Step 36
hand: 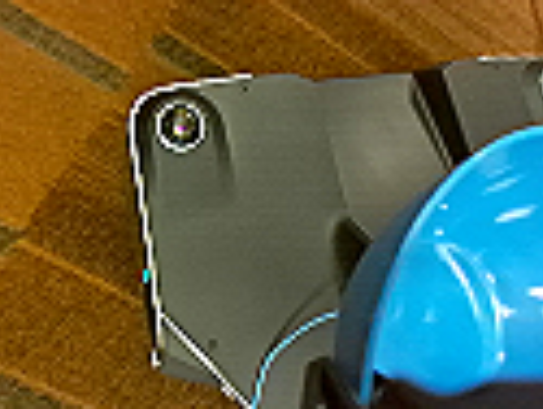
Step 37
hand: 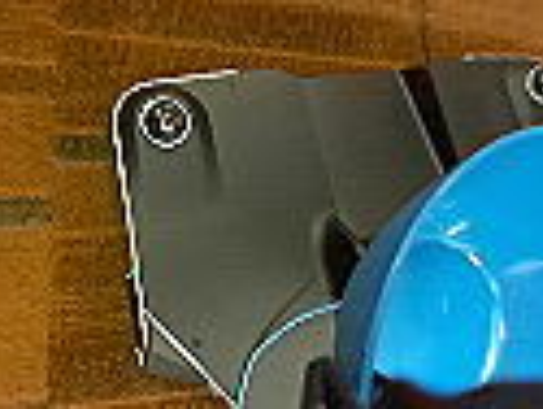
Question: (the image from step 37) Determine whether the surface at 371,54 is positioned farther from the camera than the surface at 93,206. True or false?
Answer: True.

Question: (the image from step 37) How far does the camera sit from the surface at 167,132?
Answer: 43.2 cm.

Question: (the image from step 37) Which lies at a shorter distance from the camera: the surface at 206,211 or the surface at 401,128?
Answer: The surface at 206,211.

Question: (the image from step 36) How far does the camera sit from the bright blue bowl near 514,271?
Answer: 19.2 cm.

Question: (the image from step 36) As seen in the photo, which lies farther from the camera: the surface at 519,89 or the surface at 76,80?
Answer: The surface at 76,80.

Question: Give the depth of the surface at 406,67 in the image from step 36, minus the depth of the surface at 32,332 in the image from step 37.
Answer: 25.1 cm.

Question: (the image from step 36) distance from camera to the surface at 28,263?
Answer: 64.1 cm.

